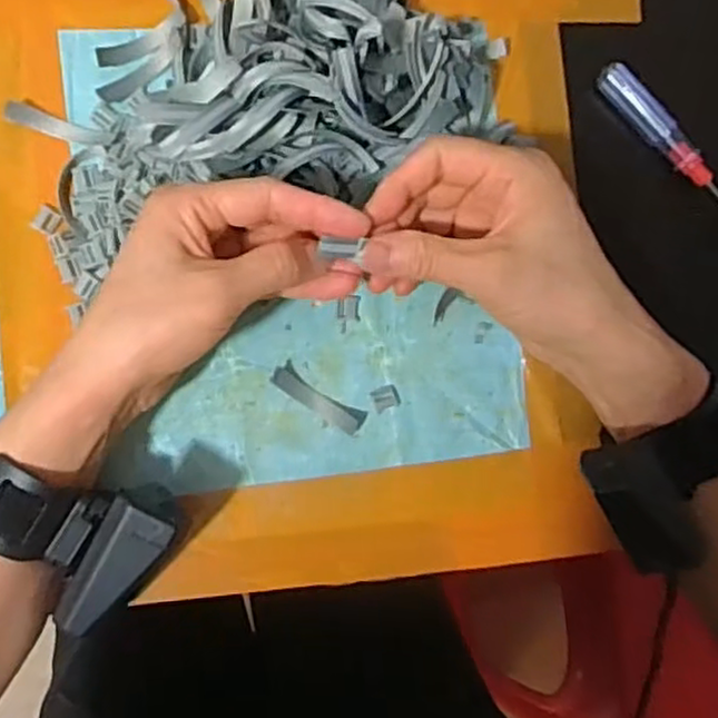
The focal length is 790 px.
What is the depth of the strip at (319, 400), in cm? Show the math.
Opposite edges: (274, 370), (361, 428)
Real span ≈ 5.2 cm
Span in pixels = √((361 - 274)² + (428 - 370)²) = 105 px
Distance = focal length · real span / span in pixels = 790 · 5.2 / 105 = 39.1 cm
